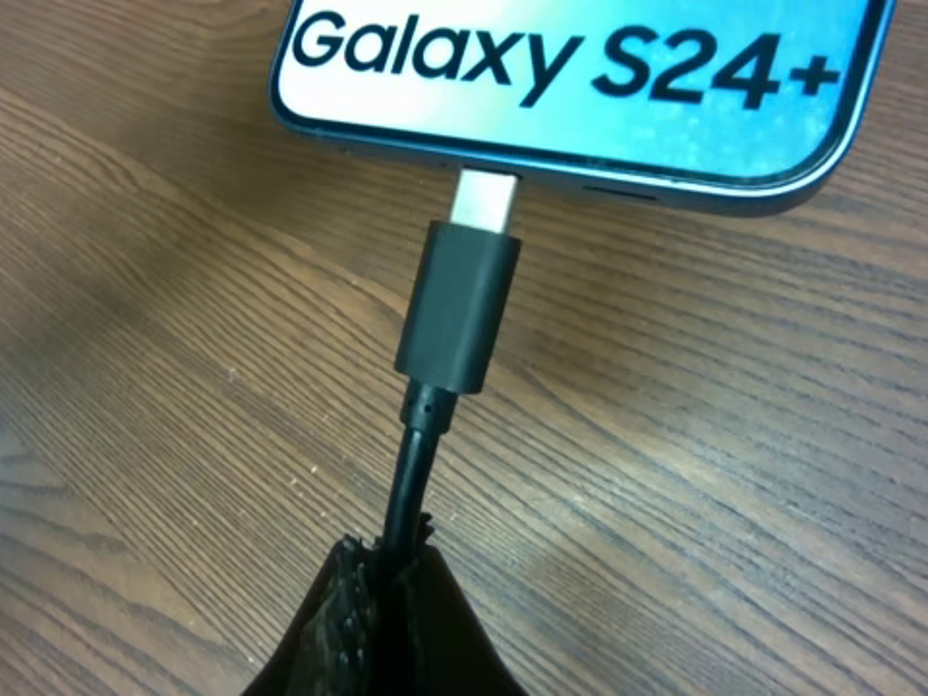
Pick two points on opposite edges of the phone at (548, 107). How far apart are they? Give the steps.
Physical span ~ 7.3 cm
Edges: (273, 107), (863, 107)
Apparent span = 863 - 273 = 590 px
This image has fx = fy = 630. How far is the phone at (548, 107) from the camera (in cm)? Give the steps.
Distance = focal length * physical span / apparent span = 630 * 7.3 / 590 = 7.8 cm
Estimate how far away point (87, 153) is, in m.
0.386
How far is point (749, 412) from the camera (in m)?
0.229
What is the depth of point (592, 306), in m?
0.260
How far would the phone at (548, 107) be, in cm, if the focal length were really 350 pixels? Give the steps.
Distance = focal length * physical span / apparent span = 350 * 7.3 / 590 = 4.3 cm
